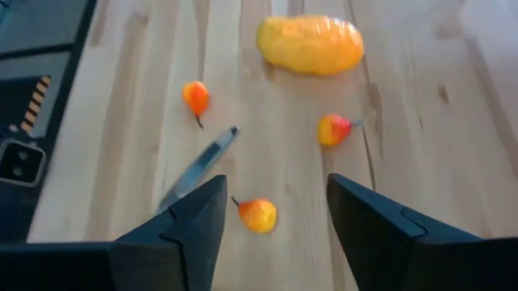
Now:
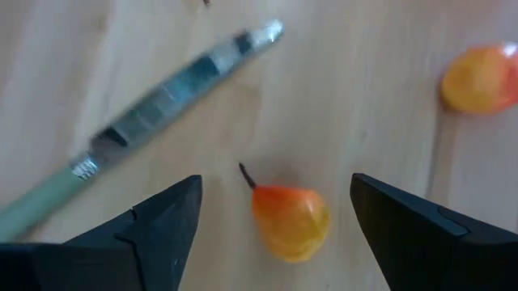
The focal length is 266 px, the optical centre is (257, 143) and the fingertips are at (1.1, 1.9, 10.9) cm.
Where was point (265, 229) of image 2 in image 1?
[245, 220]
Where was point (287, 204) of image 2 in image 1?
[253, 207]
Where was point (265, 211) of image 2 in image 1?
[243, 213]
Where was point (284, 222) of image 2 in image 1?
[252, 215]
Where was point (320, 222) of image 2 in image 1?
[268, 213]
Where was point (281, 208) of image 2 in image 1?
[250, 210]
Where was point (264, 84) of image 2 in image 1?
[236, 155]
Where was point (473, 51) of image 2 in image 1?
[323, 118]
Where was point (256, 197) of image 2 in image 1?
[239, 208]
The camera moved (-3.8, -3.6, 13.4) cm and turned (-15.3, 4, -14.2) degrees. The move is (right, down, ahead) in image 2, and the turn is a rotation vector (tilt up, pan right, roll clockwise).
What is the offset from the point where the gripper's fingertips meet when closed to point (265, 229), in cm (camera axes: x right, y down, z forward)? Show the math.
In image 1: (245, 220)
Lens distortion: small
Corrected for the turn = (245, 220) rotated by (15.3, -4, 14.2) degrees = (218, 141)
Disparity in y = 141 - 229 = -88 px
Pixels from centre = 141 - 143 = -2 px
Depth = (focal length · move down - pixels from centre · move ahead) / disparity = (266 · (-3.6) - (-2) · 13.4) / (-88) = (-957.6 - (-26.8)) / (-88) = -930.8 / (-88) = 10.6 cm
Right of the camera = (x - centre x) · depth / focal length = (265 - 257) · 10.6 / 266 = 0.3 cm
Down from the camera = (y - centre y) · depth / focal length = (229 - 143) · 10.6 / 266 = 3.4 cm
Offset = (right, down, depth) - fingertips = (0.3, 3.4, 10.6) - (1.1, 1.9, 10.9) = (-0.8, 1.5, -0.3) cm
Would closing now pinch that exact spot? maybe
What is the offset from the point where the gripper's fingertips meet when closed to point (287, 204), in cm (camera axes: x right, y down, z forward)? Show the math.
In image 1: (253, 207)
Lens distortion: small
Corrected for the turn = (253, 207) rotated by (15.3, -4, 14.2) degrees = (228, 130)
Disparity in y = 130 - 204 = -74 px
Pixels from centre = 130 - 143 = -13 px
Depth = (focal length · move down - pixels from centre · move ahead) / disparity = (266 · (-3.6) - (-13) · 13.4) / (-74) = (-957.6 - (-174.2)) / (-74) = -783.4 / (-74) = 10.6 cm
Right of the camera = (x - centre x) · depth / focal length = (287 - 257) · 10.6 / 266 = 1.2 cm
Down from the camera = (y - centre y) · depth / focal length = (204 - 143) · 10.6 / 266 = 2.4 cm
Offset = (right, down, depth) - fingertips = (1.2, 2.4, 10.6) - (1.1, 1.9, 10.9) = (0.1, 0.5, -0.3) cm
Would closing now pinch that exact spot? yes
